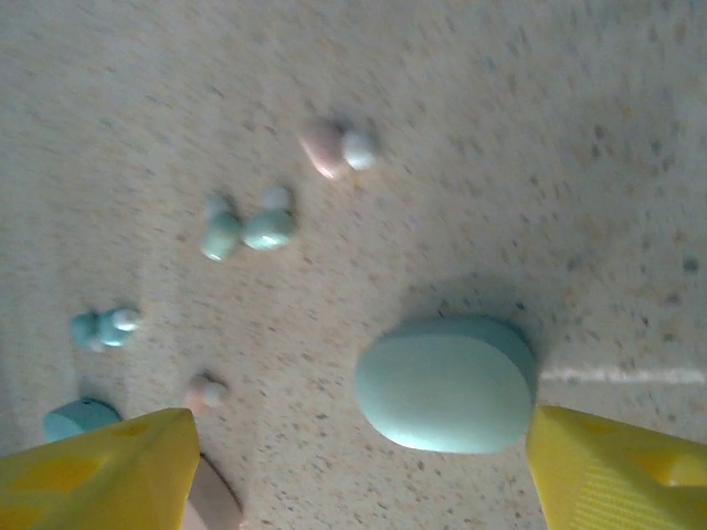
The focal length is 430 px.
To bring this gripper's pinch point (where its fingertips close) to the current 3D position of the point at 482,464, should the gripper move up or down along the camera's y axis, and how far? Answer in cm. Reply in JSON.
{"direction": "down", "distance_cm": 3.8}

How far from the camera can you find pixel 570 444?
0.248ft

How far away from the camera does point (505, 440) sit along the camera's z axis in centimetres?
12.9

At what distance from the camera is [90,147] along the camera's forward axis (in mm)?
235

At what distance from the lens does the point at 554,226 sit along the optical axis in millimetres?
131

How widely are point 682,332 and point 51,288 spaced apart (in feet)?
1.127

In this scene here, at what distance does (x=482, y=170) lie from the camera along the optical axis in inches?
5.40

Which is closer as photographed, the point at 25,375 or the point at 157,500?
the point at 157,500

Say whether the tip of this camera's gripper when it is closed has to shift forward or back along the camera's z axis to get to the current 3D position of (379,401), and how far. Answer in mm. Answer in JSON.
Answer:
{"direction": "forward", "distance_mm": 55}

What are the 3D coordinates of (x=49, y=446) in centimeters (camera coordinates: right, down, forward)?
(-5.2, 3.0, 7.2)

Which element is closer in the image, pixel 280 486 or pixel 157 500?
pixel 157 500

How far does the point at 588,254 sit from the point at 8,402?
0.459 m

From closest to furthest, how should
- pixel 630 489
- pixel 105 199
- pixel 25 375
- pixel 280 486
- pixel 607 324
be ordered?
pixel 630 489
pixel 607 324
pixel 280 486
pixel 105 199
pixel 25 375

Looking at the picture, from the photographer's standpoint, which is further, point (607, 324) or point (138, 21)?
point (138, 21)

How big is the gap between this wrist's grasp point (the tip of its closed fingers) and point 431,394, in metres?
0.051

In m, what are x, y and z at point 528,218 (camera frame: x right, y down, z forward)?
(0.054, -0.016, 0.133)

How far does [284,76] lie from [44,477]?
0.146 meters

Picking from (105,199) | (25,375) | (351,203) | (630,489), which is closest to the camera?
(630,489)

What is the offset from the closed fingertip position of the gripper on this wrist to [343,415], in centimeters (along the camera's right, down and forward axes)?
(-0.7, 2.9, 9.5)

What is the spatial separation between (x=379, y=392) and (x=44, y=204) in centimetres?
25.3

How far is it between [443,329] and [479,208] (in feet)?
0.135

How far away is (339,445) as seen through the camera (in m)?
0.192

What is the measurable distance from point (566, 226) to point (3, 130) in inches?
13.17

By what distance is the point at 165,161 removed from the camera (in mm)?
208

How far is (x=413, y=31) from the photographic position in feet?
0.452

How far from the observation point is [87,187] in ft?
0.801

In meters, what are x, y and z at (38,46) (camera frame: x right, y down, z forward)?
(-0.176, -0.124, 0.238)
